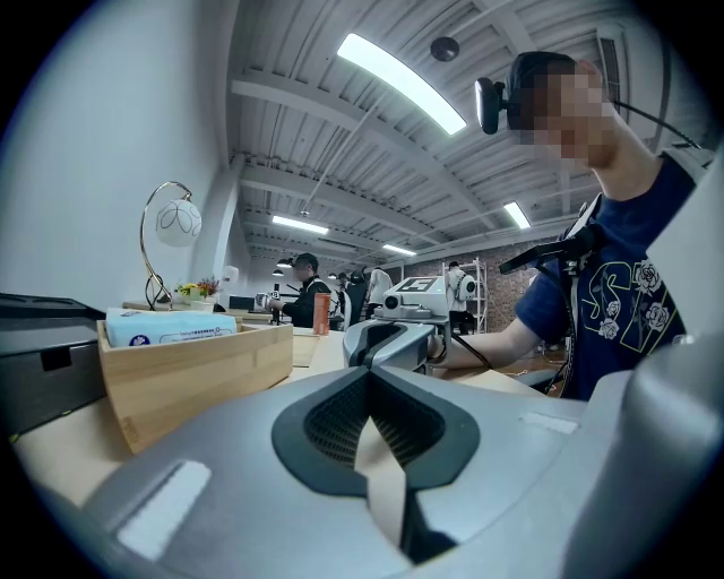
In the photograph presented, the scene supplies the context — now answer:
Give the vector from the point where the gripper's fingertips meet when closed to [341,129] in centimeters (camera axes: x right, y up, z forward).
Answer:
(-27.6, 193.9, 149.5)

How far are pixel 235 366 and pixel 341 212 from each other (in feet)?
12.053

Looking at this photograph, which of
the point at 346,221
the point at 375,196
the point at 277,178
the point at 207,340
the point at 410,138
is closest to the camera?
the point at 207,340

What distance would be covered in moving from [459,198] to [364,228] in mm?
2306

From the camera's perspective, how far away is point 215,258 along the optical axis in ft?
5.628

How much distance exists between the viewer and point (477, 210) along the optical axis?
103.41 inches

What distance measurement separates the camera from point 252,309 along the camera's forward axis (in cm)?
123.8

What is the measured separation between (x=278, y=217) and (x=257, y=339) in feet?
10.650

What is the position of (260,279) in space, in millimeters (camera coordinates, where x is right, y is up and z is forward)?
(-2807, 191, 4259)

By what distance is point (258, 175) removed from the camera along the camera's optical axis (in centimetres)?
207.6

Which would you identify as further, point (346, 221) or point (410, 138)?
point (346, 221)

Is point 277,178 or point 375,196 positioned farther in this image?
point 375,196

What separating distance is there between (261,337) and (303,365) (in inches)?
5.33

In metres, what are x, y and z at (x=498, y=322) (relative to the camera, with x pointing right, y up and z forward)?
(3.092, -0.829, 3.289)

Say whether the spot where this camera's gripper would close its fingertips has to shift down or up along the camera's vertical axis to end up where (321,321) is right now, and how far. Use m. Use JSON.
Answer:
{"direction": "down", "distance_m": 0.076}

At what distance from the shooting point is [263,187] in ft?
7.218

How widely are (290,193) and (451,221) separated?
11.144ft

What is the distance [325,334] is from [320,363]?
12.18 inches

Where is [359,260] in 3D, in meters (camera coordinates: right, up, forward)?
(-0.123, 0.737, 4.743)

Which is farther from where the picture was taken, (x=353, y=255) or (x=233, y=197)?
(x=353, y=255)

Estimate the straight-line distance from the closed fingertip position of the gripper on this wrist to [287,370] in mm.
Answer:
208

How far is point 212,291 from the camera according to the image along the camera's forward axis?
127.9 cm

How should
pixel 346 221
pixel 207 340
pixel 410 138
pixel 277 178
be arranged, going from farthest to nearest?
pixel 346 221
pixel 277 178
pixel 410 138
pixel 207 340

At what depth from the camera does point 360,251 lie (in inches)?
184.88

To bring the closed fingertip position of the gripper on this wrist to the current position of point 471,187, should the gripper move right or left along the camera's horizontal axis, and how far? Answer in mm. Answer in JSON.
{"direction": "right", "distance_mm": 1802}

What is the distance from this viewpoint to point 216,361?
13.0 cm

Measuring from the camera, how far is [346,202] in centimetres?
284.8
